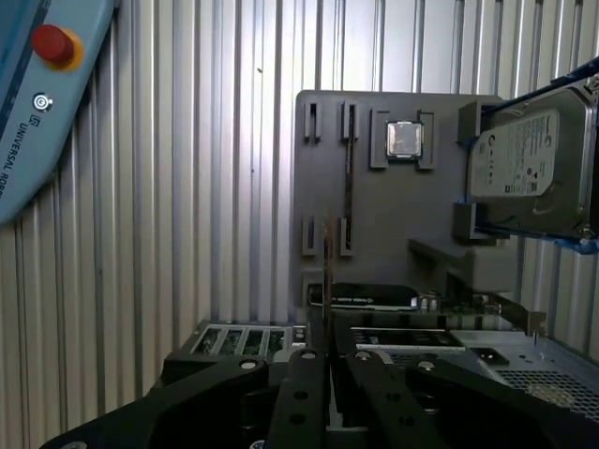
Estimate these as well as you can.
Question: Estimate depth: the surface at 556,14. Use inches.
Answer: 14.3

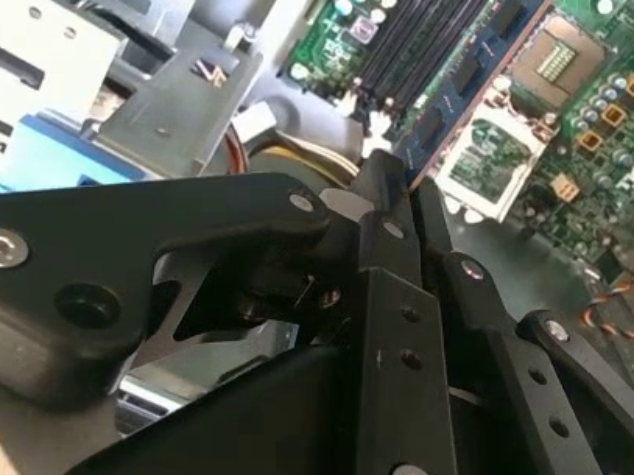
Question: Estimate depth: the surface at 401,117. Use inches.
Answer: 12.9

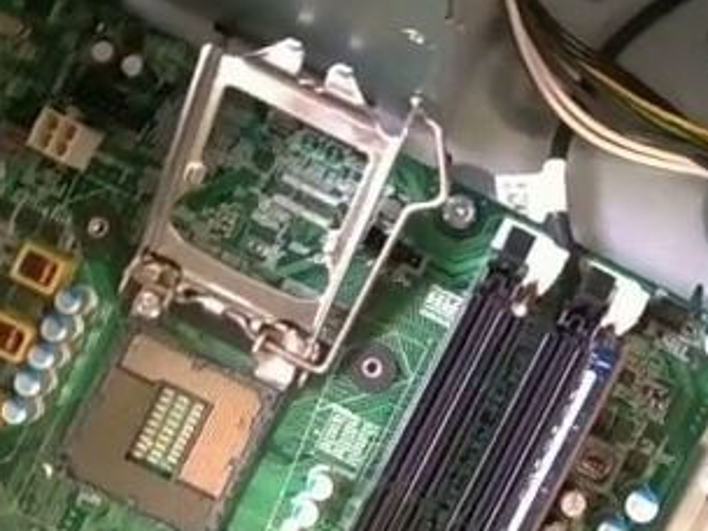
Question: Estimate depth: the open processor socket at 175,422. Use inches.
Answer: 8.9

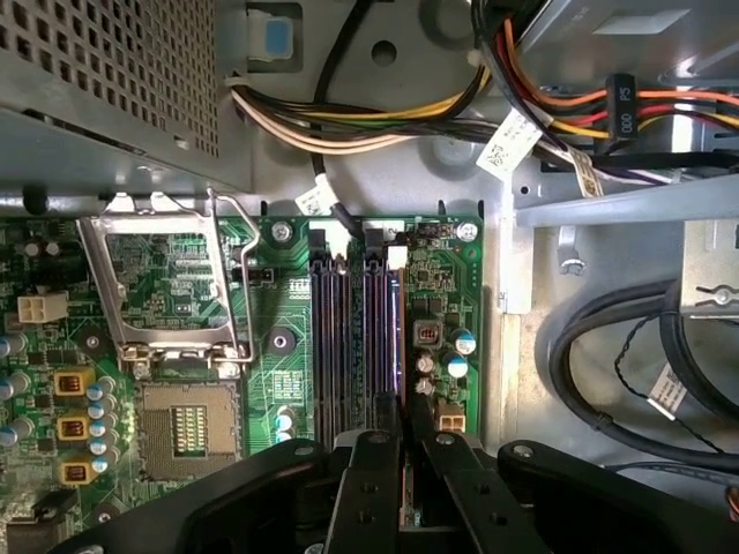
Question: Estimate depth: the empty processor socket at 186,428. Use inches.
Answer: 7.3

